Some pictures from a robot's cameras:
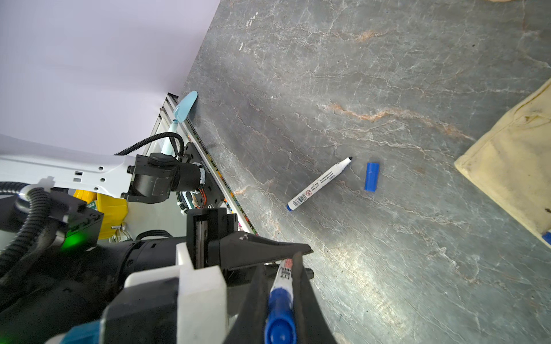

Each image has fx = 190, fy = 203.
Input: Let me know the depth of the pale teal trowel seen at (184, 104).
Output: Somewhere near 518 mm.
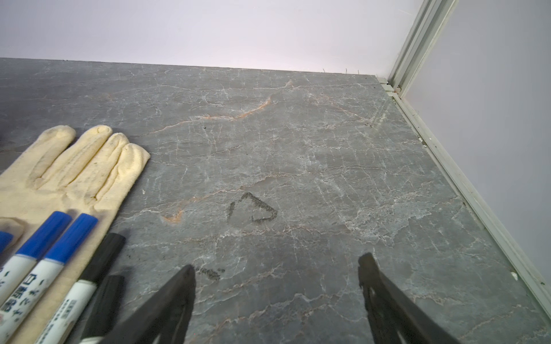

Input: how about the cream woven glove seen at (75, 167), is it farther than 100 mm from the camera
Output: yes
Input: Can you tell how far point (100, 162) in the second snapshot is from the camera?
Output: Around 202 mm.
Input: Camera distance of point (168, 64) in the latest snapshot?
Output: It's about 383 mm away.
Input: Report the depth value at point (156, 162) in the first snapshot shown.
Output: Looks like 362 mm.
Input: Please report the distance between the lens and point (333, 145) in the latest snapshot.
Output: Depth: 258 mm.
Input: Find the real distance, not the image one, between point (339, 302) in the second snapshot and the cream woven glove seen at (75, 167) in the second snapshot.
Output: Around 280 mm.
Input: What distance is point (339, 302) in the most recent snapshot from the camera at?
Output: Somewhere near 149 mm.
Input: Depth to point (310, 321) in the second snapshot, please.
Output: Depth: 141 mm.
